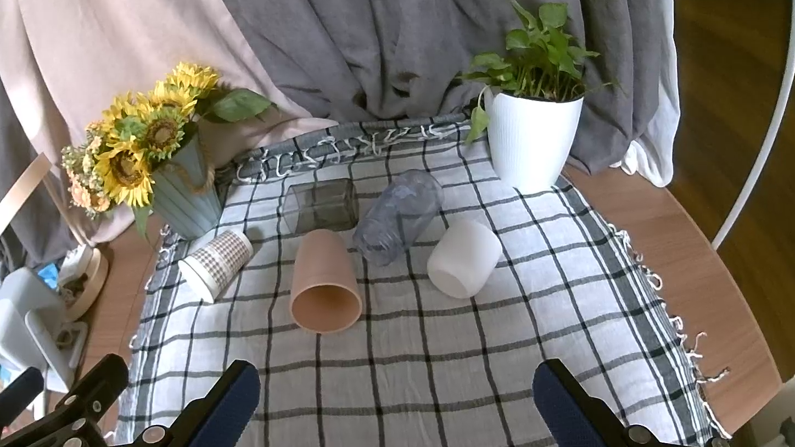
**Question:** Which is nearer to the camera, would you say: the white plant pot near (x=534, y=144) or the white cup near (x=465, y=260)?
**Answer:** the white cup

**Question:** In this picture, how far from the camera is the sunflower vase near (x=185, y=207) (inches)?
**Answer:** about 18.1 in

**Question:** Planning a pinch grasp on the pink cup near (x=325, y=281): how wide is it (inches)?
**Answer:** about 2.6 in

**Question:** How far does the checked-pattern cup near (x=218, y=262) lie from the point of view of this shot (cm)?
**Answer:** about 39.8 cm

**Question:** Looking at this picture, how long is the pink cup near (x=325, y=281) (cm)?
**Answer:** about 11.9 cm

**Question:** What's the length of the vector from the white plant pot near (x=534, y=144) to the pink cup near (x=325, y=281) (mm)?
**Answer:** about 317 mm

